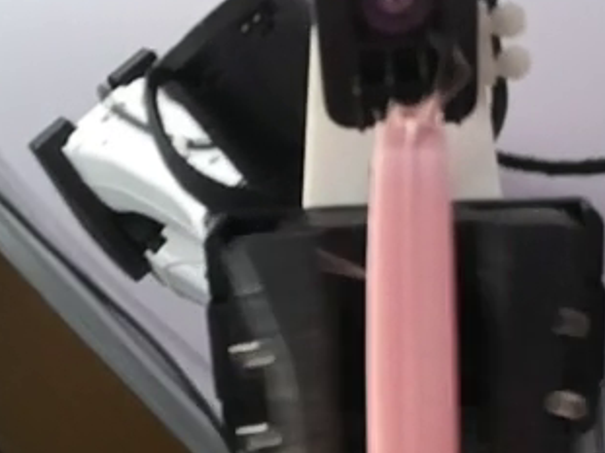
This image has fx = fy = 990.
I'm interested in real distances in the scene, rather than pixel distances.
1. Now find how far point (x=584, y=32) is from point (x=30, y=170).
454 mm.
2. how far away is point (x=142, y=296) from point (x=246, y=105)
552 mm.
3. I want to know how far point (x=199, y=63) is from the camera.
305 mm.
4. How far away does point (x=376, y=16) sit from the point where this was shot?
215 mm.
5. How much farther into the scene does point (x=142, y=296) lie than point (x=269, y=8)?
534 mm.
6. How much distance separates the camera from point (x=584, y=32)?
660 mm.
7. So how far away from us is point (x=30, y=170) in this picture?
816 mm.
